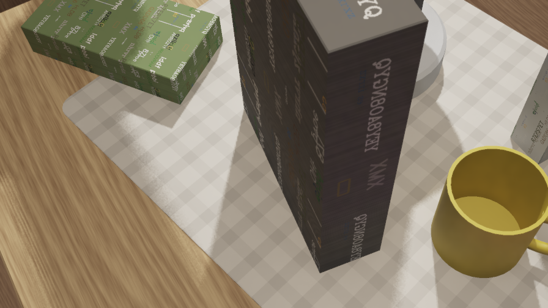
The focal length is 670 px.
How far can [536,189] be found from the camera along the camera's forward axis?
53.4cm

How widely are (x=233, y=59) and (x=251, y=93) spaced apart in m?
0.119

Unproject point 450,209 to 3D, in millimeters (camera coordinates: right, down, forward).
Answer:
(137, 43, 515)

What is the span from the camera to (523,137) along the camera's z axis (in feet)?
2.024

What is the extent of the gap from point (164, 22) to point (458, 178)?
1.091 ft

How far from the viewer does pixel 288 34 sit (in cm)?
39.7

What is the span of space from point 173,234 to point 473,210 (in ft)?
0.877

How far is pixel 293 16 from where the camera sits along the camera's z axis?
37.5 centimetres

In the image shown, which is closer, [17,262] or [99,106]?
[17,262]

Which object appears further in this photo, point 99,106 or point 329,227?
point 99,106

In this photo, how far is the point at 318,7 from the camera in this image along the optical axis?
35.2 centimetres

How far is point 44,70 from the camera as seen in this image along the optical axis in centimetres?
70.9

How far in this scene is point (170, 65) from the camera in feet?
2.139

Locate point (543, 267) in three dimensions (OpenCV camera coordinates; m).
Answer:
(0.228, 0.096, 0.563)

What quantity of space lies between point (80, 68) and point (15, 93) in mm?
71

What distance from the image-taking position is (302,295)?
55.8cm

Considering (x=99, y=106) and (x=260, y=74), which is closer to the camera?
(x=260, y=74)
